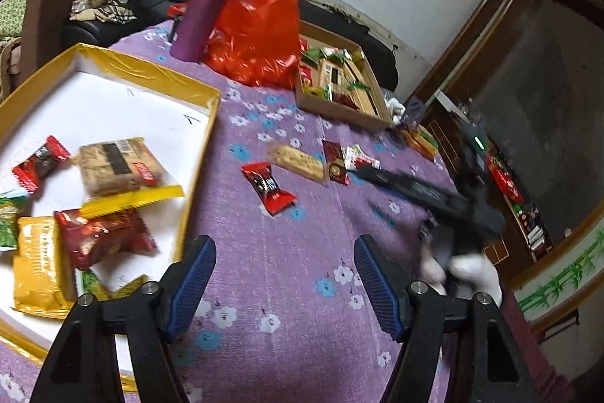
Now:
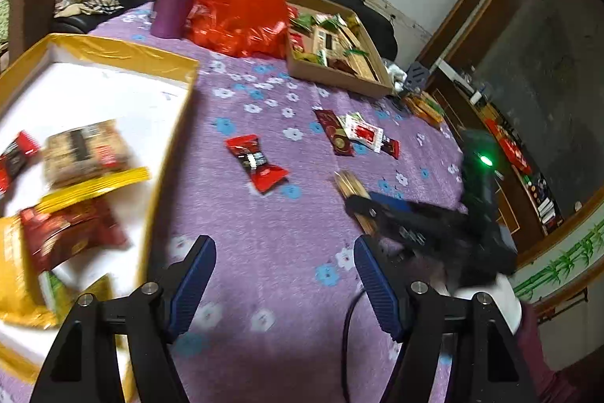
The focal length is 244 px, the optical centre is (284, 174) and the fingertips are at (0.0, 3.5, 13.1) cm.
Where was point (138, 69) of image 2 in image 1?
[161, 90]
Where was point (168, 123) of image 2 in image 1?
[193, 147]
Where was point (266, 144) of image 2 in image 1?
[276, 171]
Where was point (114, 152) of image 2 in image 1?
[149, 170]
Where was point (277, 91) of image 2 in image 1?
[286, 122]
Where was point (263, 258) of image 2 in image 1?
[272, 270]
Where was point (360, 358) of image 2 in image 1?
[353, 362]
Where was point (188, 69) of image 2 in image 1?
[210, 97]
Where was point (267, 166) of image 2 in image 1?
[277, 191]
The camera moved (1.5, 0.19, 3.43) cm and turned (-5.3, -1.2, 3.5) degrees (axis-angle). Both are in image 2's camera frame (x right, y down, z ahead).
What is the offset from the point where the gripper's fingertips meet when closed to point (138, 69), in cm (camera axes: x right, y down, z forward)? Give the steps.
Same point in image 1: (161, 90)
Lens distortion: too large to triangulate
Estimated depth ~ 23.5 cm
Right of the camera ~ -17.6 cm
Down from the camera ~ -12.6 cm
Offset = (right, down, depth) - fingertips = (-17.6, -12.6, 23.5) - (0.0, 3.5, 13.1) = (-17.6, -16.1, 10.4) cm
Between the fingers? no
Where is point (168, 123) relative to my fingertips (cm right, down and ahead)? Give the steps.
Same point in image 1: (193, 147)
Lens distortion: too large to triangulate
Estimated depth ~ 22.6 cm
Right of the camera ~ -11.9 cm
Down from the camera ~ -5.2 cm
Offset = (right, down, depth) - fingertips = (-11.9, -5.2, 22.6) - (0.0, 3.5, 13.1) = (-11.9, -8.7, 9.5) cm
Between the fingers? no
